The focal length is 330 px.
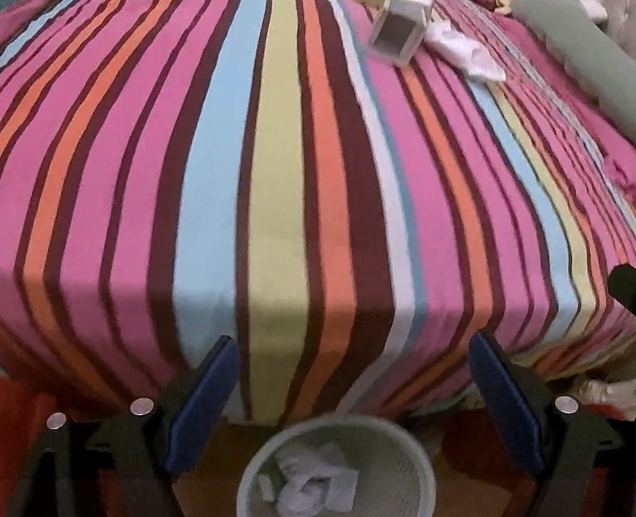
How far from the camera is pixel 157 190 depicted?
0.17 m

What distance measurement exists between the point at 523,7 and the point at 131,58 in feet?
3.38

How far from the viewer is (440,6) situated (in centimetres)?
53.9

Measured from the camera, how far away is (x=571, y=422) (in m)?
0.06

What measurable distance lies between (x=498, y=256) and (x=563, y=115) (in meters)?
0.43

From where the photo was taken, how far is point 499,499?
54.2cm

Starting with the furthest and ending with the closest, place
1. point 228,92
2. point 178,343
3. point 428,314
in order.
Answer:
1. point 228,92
2. point 428,314
3. point 178,343

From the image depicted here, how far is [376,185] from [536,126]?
1.022 ft

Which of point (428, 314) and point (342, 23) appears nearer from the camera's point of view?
point (428, 314)

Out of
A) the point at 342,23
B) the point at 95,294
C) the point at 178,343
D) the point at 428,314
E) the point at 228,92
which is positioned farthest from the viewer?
the point at 342,23

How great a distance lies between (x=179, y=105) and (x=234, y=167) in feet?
0.23

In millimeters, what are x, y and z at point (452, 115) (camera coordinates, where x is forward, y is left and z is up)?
(277, -125, 136)

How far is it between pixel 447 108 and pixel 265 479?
56.1 cm

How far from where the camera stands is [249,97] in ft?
0.70

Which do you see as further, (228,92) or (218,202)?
(228,92)

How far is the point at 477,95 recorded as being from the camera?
12.68 inches

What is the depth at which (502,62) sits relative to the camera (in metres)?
0.46

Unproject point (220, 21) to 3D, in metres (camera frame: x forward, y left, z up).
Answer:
(0.260, 0.104, 0.232)

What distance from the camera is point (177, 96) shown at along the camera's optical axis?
197 mm

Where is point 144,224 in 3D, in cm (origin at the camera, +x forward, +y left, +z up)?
(15.8, 9.2, 1.7)

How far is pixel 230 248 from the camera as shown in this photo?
16.7 centimetres

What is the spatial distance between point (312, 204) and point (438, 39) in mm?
305

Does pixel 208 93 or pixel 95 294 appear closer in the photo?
pixel 95 294
